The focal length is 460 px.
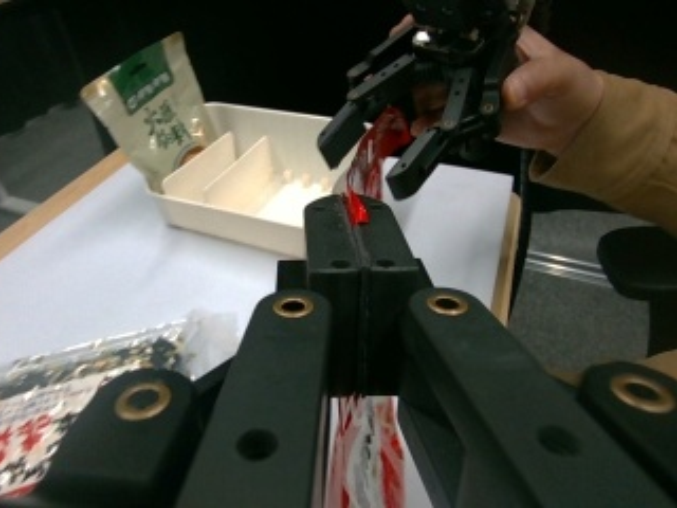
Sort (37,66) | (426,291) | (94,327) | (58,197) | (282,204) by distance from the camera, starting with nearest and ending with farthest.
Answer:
(426,291) < (94,327) < (282,204) < (58,197) < (37,66)

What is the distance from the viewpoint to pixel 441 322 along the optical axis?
0.246ft

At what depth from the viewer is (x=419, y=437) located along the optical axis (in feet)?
0.271

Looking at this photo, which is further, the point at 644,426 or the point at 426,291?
the point at 426,291

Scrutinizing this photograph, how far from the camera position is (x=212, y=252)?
485 mm

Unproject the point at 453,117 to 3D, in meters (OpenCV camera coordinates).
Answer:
(0.065, -0.078, 0.265)

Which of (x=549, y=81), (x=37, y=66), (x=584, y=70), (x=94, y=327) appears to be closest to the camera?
(x=549, y=81)

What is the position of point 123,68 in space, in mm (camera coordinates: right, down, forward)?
(-208, -179, 431)

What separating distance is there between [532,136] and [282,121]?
0.276 meters

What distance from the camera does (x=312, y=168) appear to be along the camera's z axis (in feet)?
1.787

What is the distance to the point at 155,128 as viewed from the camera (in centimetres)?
48.2

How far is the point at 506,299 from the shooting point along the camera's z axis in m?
0.437

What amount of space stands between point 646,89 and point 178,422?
15.68 inches

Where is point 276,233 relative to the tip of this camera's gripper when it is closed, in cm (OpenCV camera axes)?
(-6.1, -1.5, 33.9)

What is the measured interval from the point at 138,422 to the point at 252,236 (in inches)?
16.49

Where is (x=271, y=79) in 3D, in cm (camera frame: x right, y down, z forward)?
(-15.8, -41.1, 107.3)

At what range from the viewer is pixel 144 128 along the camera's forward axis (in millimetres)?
469

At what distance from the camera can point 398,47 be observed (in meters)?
0.312

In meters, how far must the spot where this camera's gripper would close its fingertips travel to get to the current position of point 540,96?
0.236

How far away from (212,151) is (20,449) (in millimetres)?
350

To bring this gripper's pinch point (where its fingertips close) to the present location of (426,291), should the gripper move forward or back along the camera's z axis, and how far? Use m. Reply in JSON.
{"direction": "back", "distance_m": 0.023}

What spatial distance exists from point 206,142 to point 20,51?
2180 millimetres

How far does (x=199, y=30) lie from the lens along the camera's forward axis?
3.647ft

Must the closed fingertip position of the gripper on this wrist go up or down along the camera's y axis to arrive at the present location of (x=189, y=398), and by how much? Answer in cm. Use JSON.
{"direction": "down", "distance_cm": 2.4}

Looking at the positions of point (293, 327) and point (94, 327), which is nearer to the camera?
point (293, 327)

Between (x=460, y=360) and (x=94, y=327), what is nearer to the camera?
(x=460, y=360)

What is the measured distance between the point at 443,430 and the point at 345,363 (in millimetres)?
24
